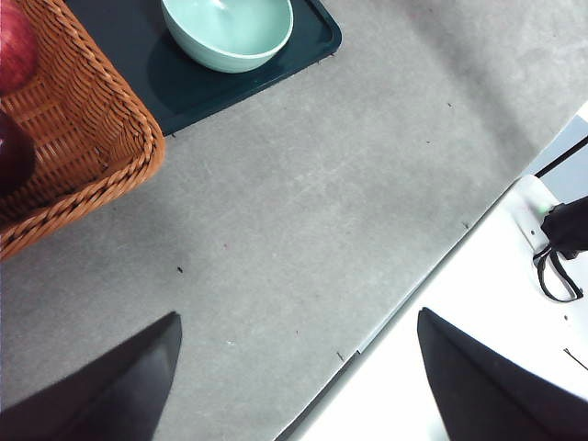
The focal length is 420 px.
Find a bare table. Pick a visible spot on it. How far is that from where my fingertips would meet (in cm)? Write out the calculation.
Where the fingertips would meet: pixel (304, 321), depth ≈ 12.3 cm
Bare table: pixel (303, 230), depth ≈ 39.6 cm
Forward = object depth - fingertip depth = 39.6 - 12.3 = 27.3 cm
Right of the fingertips ≈ 0.1 cm
Down from the fingertips ≈ -2.1 cm
Total distance = √(forward² + right² + down²) = √(27.3² + 0.1² + (-2.1)²) = 27.4 cm
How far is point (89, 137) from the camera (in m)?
0.334
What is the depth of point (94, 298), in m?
0.312
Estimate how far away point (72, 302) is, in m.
0.306
